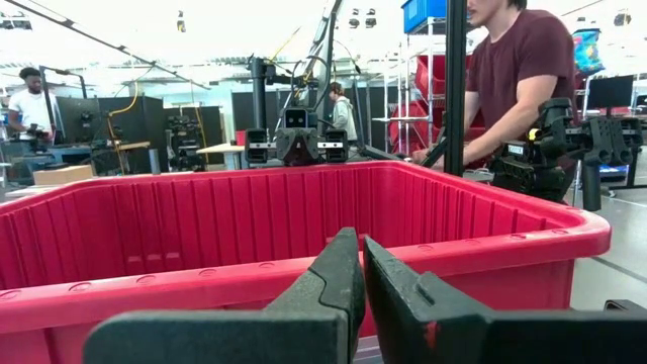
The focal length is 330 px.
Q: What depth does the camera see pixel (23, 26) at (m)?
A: 3.94
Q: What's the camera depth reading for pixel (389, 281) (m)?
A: 0.07
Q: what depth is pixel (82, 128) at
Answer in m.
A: 3.65
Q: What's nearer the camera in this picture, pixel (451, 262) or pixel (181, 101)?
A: pixel (451, 262)
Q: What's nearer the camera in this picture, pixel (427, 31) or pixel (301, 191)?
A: pixel (301, 191)
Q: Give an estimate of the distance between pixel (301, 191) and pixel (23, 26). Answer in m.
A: 5.30
